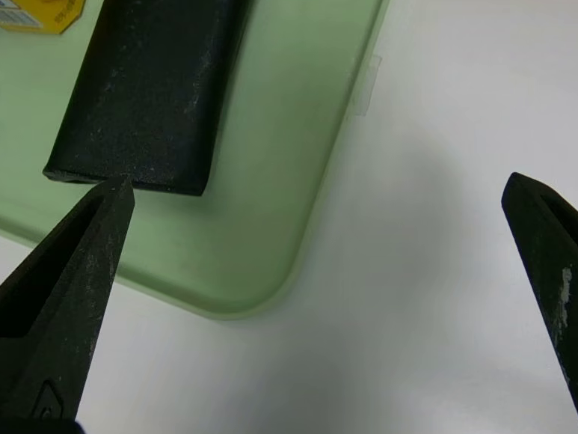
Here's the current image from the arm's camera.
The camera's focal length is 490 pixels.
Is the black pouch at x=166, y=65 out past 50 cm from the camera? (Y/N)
N

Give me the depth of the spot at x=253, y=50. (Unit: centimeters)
around 24.2 cm

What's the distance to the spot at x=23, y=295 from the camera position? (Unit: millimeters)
around 80 mm

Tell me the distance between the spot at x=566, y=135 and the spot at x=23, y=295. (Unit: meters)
around 0.214 m

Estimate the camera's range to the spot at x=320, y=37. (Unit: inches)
around 9.3 in

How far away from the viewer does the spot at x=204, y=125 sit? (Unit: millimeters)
around 210 mm

